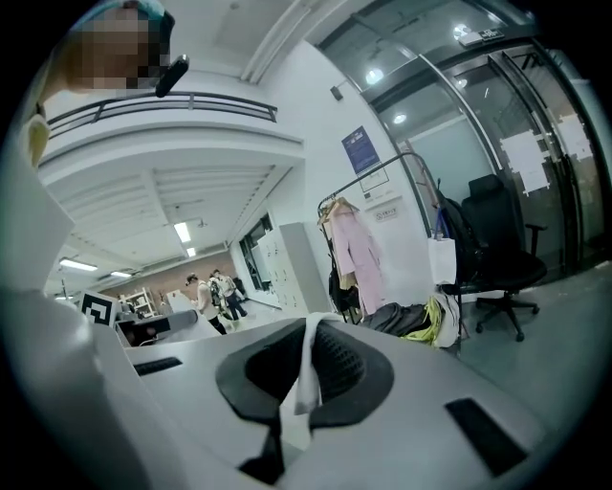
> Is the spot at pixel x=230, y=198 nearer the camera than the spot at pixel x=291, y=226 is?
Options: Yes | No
No
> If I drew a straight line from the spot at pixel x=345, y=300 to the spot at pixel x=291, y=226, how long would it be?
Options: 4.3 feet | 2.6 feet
4.3 feet
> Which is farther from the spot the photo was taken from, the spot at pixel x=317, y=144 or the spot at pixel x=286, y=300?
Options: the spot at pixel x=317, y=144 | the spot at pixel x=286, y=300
the spot at pixel x=286, y=300
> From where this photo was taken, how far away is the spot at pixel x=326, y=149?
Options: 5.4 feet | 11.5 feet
5.4 feet
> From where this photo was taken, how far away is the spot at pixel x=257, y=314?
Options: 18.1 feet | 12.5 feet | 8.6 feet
12.5 feet
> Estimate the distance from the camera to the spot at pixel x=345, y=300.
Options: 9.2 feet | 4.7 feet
4.7 feet
